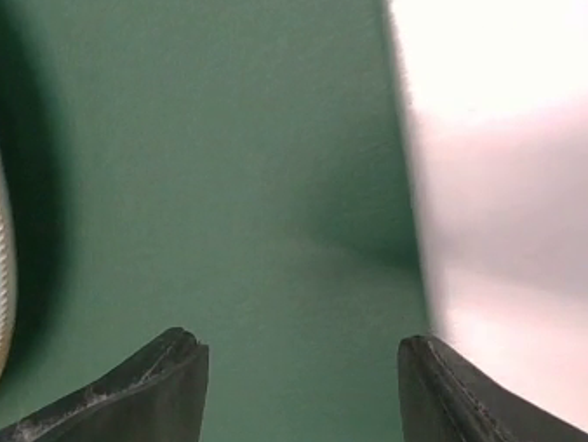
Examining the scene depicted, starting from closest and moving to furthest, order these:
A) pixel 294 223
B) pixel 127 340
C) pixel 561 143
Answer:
pixel 561 143, pixel 294 223, pixel 127 340

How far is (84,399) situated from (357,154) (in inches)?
3.75

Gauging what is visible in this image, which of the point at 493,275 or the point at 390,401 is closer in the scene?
the point at 493,275

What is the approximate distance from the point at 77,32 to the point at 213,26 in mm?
39

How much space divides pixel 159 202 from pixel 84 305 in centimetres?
4.7

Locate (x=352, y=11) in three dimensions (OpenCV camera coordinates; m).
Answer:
(0.014, -0.048, 0.159)

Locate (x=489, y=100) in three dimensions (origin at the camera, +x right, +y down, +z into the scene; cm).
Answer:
(4.5, -2.8, 15.7)

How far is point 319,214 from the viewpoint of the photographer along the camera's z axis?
17.8 cm

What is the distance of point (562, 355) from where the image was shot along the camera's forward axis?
6.70 inches

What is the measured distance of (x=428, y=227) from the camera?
0.560ft

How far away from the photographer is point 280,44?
0.547ft

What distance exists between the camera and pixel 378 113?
16.5cm

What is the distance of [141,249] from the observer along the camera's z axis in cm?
19.9

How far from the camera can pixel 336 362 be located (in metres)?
0.191

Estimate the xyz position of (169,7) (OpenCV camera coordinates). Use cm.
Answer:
(-3.1, -5.3, 17.3)

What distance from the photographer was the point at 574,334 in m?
0.167

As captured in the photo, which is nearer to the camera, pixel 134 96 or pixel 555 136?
pixel 555 136

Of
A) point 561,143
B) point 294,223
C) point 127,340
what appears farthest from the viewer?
point 127,340

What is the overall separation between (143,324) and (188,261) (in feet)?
0.093

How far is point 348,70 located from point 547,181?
53 millimetres

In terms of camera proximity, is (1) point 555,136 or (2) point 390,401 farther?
(2) point 390,401

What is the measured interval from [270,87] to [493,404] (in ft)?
0.334

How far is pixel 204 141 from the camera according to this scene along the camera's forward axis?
182 mm
